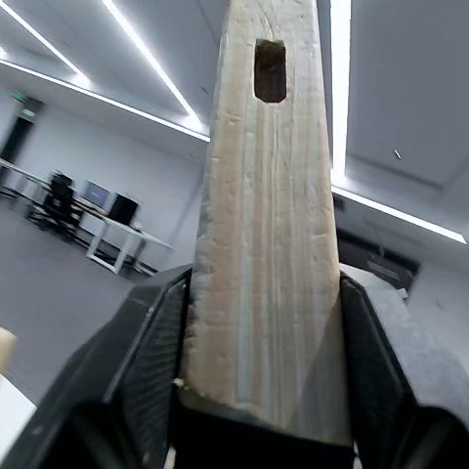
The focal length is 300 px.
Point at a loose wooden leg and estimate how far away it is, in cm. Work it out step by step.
Location: (269, 196)
Endpoints: (199, 229), (334, 220)
Size in pixels = √((334 - 199)² + (229 - 220)²) = 135 px
Real size ≈ 3.9 cm
Distance from the camera = focal length × real size / size in pixels = 300 × 3.9 / 135 = 8.7 cm
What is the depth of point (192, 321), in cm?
7.4
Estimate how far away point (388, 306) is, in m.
0.066
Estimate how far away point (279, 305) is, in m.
0.077
